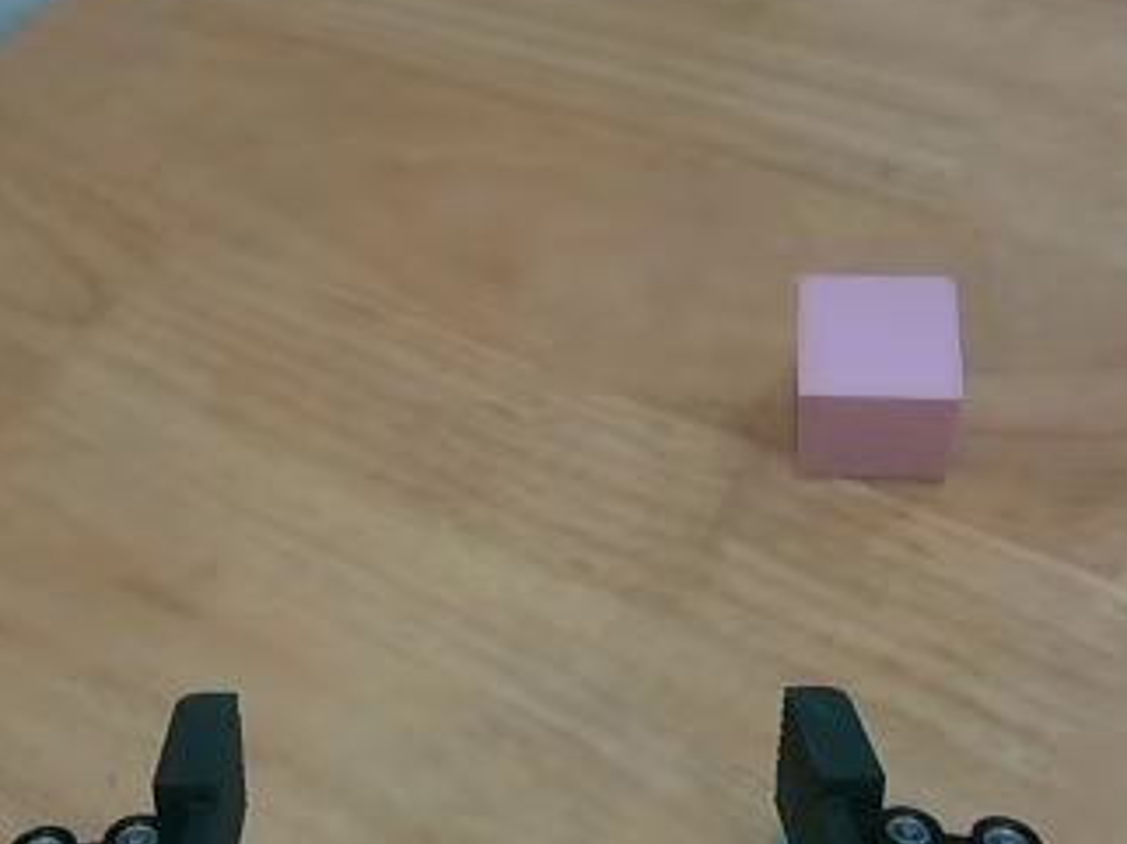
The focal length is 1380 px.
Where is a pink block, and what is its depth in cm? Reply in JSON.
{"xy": [880, 337], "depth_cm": 26.8}
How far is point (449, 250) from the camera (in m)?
0.345
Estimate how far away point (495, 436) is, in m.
0.309
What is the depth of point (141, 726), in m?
0.282
